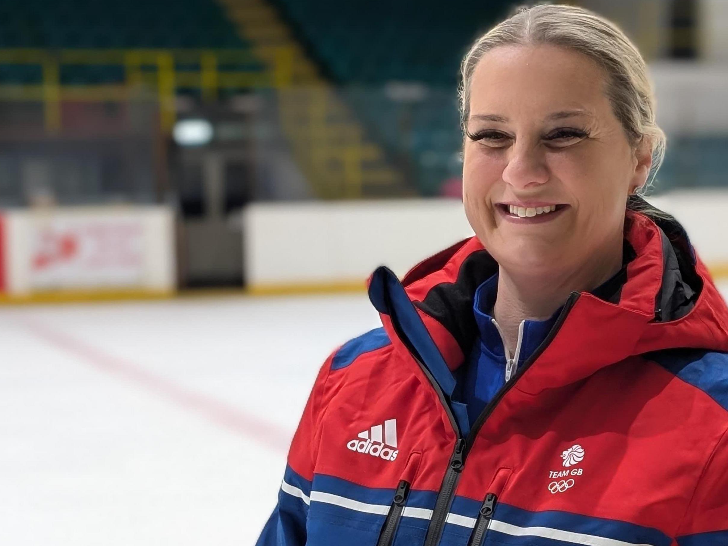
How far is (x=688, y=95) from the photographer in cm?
1262

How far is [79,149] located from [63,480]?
8.04 metres

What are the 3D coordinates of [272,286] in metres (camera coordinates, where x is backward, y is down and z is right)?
(-11.86, 0.14, -0.93)

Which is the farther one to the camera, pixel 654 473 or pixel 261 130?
pixel 261 130

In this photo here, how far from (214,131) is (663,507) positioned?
37.3 feet

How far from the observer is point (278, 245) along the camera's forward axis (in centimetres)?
1189

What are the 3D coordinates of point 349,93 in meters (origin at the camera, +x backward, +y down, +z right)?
(-12.13, -1.85, -0.15)

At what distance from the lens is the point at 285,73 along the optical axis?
50.1 ft

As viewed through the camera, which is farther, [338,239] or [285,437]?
[338,239]

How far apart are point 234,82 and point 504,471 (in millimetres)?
13643

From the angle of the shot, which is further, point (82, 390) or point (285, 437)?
point (82, 390)

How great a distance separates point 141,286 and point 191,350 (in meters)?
4.39

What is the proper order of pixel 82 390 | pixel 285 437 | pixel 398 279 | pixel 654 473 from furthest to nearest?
pixel 82 390 > pixel 285 437 > pixel 398 279 > pixel 654 473

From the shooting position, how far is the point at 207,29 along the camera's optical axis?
16433 millimetres

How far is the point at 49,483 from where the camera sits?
3958 millimetres

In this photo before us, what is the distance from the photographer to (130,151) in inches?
467

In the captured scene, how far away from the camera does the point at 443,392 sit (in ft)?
4.18

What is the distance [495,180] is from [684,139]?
11470mm

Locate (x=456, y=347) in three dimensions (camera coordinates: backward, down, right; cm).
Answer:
(-134, 9, 11)

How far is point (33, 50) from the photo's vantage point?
14823 millimetres

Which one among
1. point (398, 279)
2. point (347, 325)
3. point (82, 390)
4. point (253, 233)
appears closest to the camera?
point (398, 279)

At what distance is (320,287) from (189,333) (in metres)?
3.46

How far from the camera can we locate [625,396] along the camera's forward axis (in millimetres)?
1188
